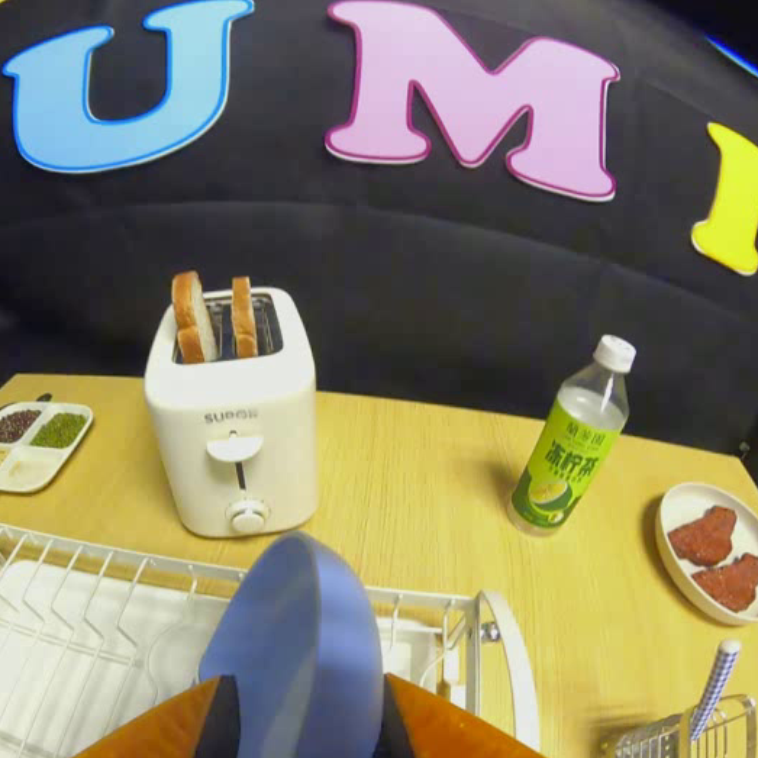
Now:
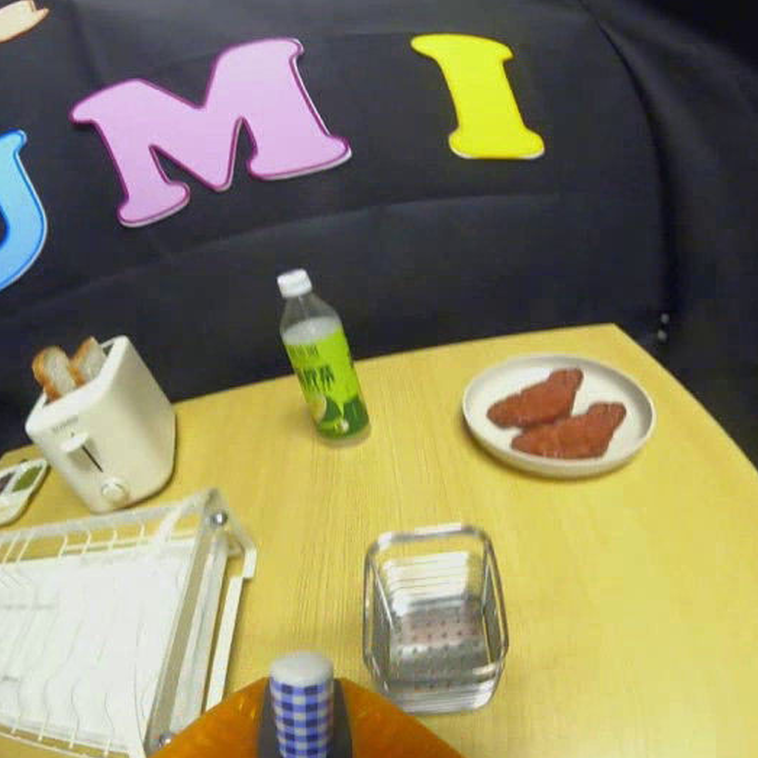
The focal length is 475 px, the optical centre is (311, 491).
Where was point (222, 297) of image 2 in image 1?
[401, 284]
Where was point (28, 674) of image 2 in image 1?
out of view
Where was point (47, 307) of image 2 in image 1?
[163, 212]
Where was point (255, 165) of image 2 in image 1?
[516, 160]
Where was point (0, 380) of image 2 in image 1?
[51, 287]
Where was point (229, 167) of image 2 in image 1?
[489, 147]
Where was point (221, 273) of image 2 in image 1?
[412, 253]
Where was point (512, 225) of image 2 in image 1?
[695, 326]
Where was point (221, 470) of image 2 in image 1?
[379, 514]
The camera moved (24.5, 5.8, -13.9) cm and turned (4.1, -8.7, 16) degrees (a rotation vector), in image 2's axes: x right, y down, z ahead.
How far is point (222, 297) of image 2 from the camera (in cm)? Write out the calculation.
In image 1: (401, 284)
Lens distortion: too large to triangulate
Estimated depth ~ 66.4 cm
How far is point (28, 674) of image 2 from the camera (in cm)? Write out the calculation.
In image 1: out of view, so can't triangulate
Estimated depth ~ 37.9 cm
